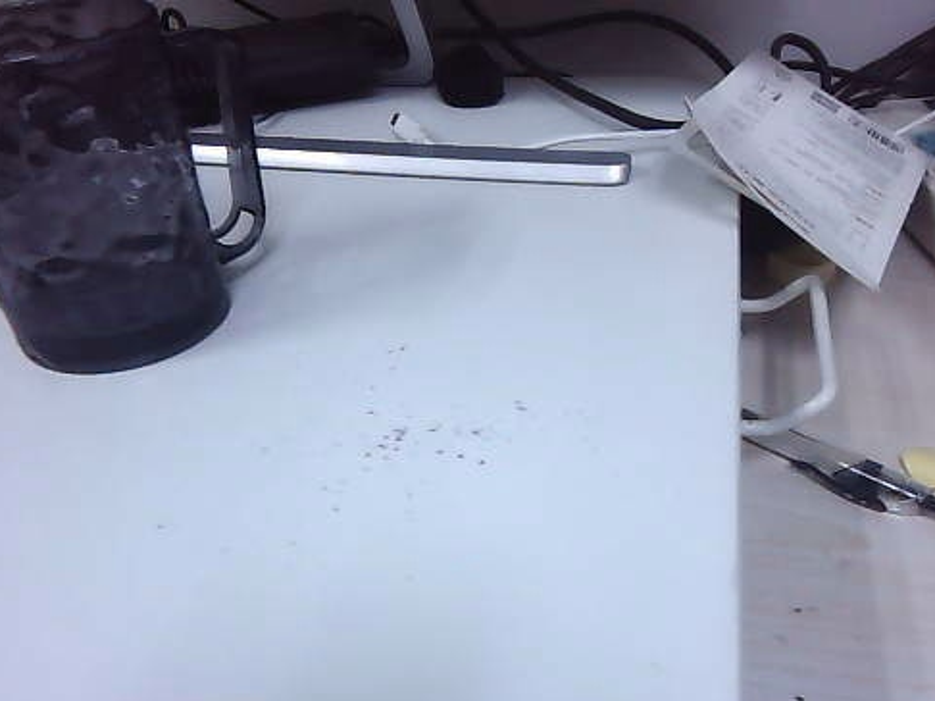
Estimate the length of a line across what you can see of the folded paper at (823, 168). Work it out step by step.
Actual size ~ 10.5 cm
Edges: (713, 89), (902, 224)
Apparent size = sqrt((902 - 713)**2 + (224 - 89)**2) = 232 px
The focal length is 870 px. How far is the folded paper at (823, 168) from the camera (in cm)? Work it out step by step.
Depth = focal length * actual size / apparent size = 870 * 10.5 / 232 = 39.4 cm
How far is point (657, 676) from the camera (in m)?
0.19
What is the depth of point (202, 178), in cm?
42.0
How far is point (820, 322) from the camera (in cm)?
33.2
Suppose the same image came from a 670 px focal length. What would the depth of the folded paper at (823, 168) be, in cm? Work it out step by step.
Depth = focal length * actual size / apparent size = 670 * 10.5 / 232 = 30.3 cm
